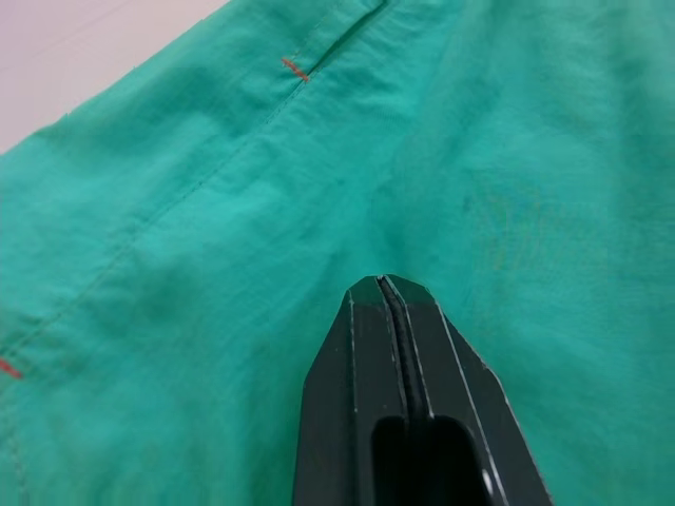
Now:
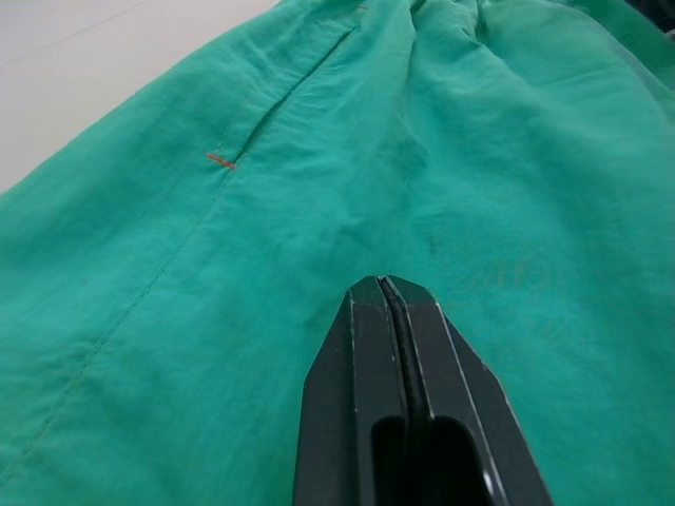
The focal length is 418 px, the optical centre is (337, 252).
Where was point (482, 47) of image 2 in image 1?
out of view
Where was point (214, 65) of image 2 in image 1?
out of view
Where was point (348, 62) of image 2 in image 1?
out of view
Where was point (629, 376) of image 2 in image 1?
out of view
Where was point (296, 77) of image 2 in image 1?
out of view
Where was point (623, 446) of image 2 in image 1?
out of view
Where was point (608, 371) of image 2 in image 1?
out of view
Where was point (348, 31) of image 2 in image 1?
out of view
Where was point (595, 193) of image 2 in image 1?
out of view
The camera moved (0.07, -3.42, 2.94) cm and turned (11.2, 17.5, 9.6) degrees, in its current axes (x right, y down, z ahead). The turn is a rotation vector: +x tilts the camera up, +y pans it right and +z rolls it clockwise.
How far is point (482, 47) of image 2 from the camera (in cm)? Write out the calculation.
Same point in image 1: out of view, so can't triangulate
Estimated depth ≈ 15.7 cm
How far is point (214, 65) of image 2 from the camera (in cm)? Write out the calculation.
Same point in image 1: out of view, so can't triangulate
Estimated depth ≈ 13.0 cm
